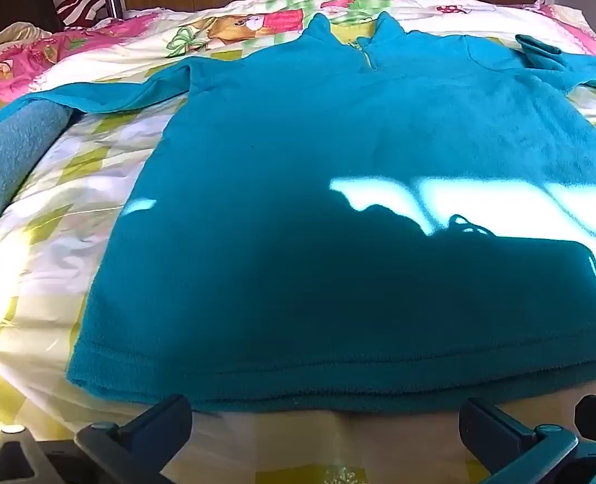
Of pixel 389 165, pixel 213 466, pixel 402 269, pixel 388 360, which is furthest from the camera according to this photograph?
pixel 389 165

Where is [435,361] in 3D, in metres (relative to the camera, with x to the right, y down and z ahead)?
(0.064, 0.055, 0.180)

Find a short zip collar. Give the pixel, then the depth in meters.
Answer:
(387, 30), 0.572 meters

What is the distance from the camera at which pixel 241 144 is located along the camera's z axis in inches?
13.00

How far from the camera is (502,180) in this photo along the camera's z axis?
0.28 metres

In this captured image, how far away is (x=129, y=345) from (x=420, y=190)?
0.20 m

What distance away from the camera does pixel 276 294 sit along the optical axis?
0.694 feet

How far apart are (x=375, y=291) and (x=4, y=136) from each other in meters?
0.45

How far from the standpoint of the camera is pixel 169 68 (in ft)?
1.42

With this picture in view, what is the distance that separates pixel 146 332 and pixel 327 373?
9.5 cm

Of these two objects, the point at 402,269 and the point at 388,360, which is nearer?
the point at 388,360

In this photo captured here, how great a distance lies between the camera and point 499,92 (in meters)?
0.43

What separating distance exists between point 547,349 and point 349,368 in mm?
102

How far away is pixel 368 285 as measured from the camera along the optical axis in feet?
0.69

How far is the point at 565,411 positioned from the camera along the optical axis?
0.522 feet

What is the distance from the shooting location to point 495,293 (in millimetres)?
199

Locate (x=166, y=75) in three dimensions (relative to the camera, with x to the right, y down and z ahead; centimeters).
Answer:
(-15.2, -19.6, 43.6)

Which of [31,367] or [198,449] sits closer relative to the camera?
[198,449]
